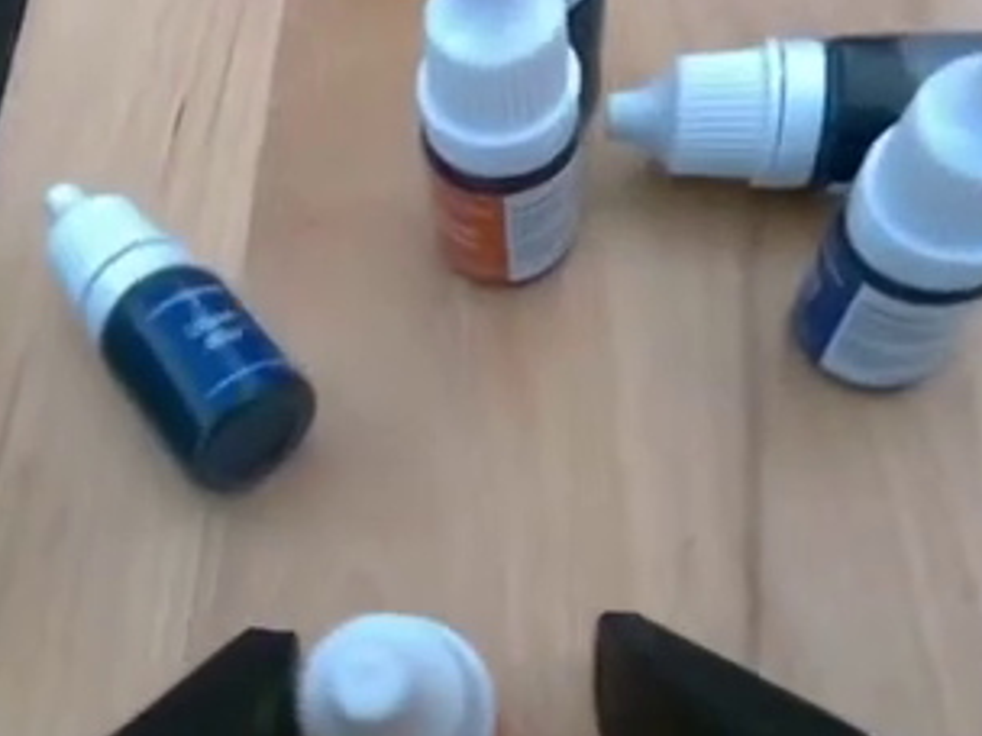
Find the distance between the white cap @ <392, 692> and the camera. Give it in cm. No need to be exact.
It's roughly 9 centimeters from the lens.
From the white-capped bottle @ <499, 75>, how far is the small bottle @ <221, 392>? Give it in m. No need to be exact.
Somewhere around 0.05 meters.
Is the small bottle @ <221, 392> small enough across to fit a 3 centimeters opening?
yes
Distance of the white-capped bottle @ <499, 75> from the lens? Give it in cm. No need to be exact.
11 centimeters, roughly.
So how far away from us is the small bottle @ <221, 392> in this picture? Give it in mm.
Its depth is about 121 millimeters.
